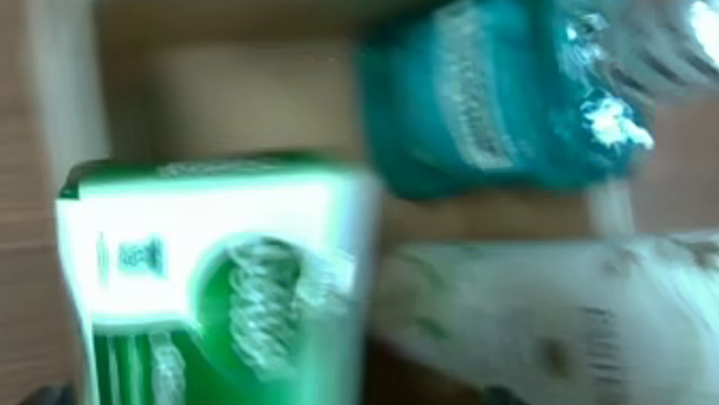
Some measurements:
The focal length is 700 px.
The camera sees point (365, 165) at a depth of thirty-three centimetres.
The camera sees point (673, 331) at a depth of nineteen centimetres.
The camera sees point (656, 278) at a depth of nineteen centimetres.
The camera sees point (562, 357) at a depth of twenty-two centimetres.
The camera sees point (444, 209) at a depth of thirty-five centimetres.
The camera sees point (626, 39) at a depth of twenty centimetres.
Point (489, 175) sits twenty-six centimetres from the camera.
